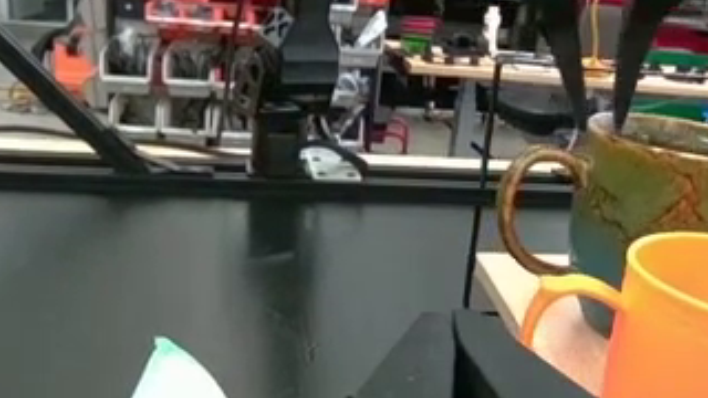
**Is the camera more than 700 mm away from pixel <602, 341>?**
no

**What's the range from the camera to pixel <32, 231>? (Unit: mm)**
about 583 mm

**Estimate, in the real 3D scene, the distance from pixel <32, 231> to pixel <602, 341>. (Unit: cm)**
about 44.5 cm

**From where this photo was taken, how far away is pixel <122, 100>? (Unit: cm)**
about 223.1 cm

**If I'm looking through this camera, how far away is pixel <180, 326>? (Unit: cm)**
about 46.0 cm

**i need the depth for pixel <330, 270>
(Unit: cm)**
about 56.1 cm

